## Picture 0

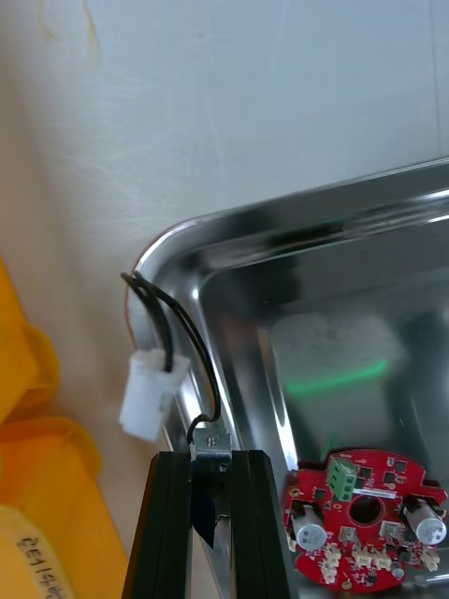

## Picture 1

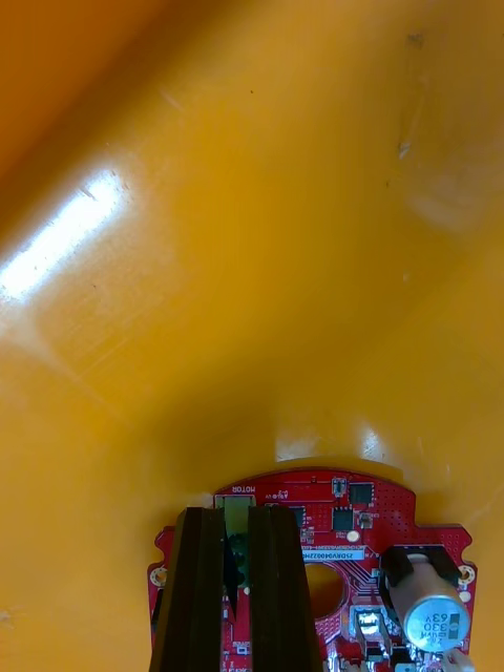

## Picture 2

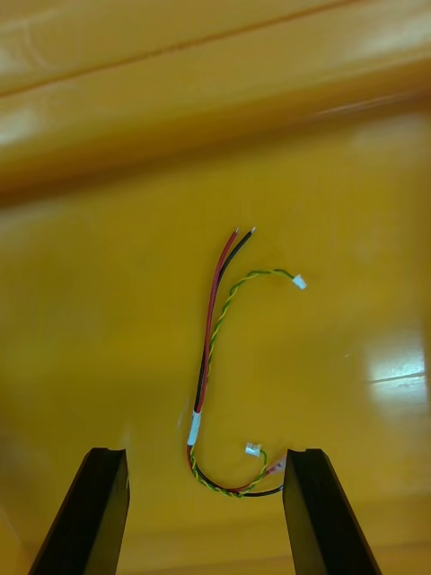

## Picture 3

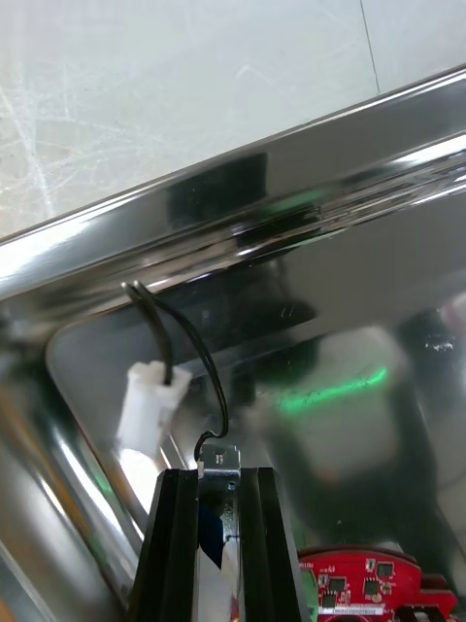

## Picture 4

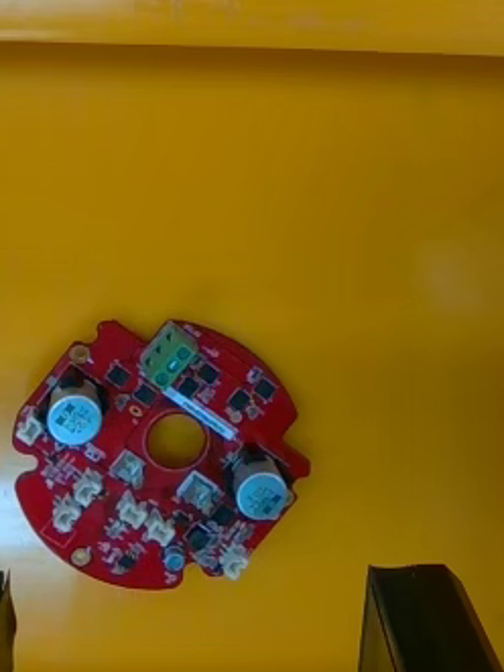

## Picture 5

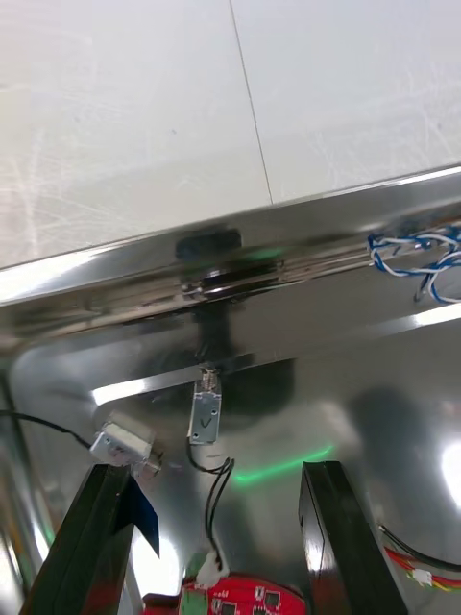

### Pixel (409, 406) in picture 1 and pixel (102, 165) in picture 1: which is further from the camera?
I think pixel (409, 406) in picture 1.

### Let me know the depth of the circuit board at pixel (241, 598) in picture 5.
159 millimeters or so.

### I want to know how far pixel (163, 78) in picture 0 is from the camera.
155 millimeters from the camera.

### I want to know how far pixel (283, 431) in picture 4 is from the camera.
It's 266 millimeters away.

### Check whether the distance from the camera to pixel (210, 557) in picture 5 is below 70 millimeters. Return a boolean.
false

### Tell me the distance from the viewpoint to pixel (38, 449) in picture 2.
213 millimeters.

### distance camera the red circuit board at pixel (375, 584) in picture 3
Approximately 146 millimeters.

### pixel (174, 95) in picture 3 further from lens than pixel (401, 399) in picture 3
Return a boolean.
false

